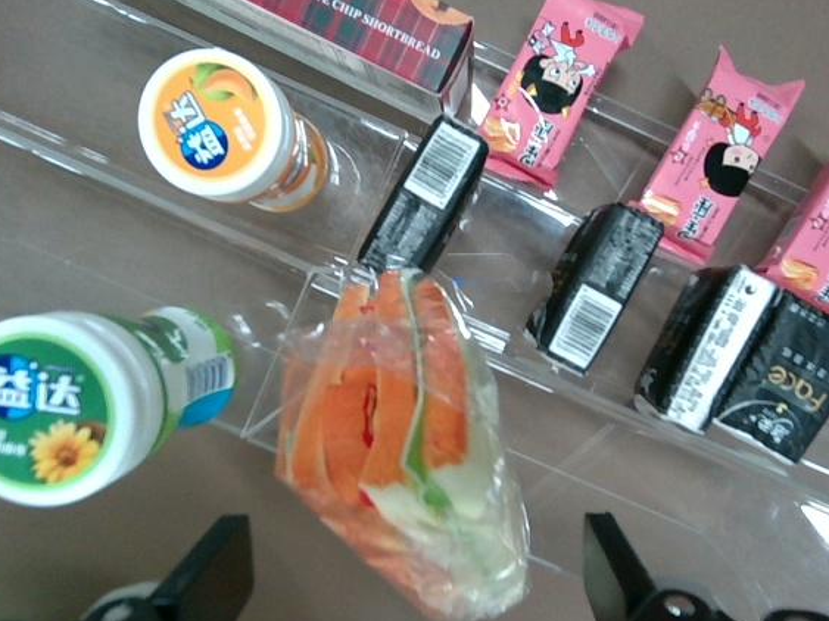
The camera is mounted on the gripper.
If some code reports x(the orange-lidded bottle at (224, 128)) > x(the green-lidded bottle at (84, 406)) for this photo, which way across the image, left or right, does its x-axis run?
Answer:
Right
Pick the item nearer the photo's left edge: the green-lidded bottle at (84, 406) or the orange-lidded bottle at (224, 128)?
Answer:
The green-lidded bottle
